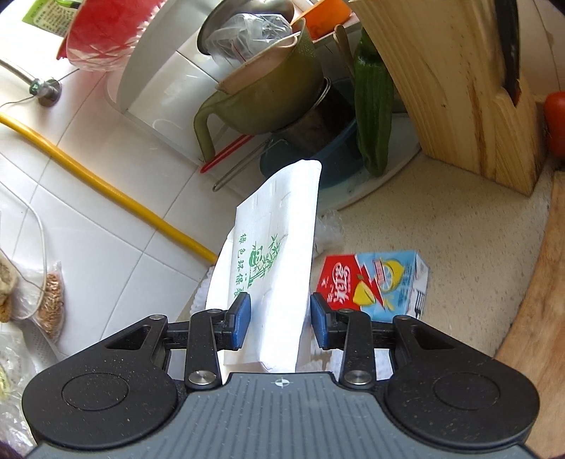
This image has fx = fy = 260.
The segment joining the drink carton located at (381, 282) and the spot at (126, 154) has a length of 42 cm.
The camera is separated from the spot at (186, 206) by 45 cm.
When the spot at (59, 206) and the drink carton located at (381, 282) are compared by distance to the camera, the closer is the drink carton located at (381, 282).
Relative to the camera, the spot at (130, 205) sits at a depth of 39 cm.
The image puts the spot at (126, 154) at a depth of 37 cm.
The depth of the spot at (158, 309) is 48 cm.
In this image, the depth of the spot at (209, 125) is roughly 37 cm.
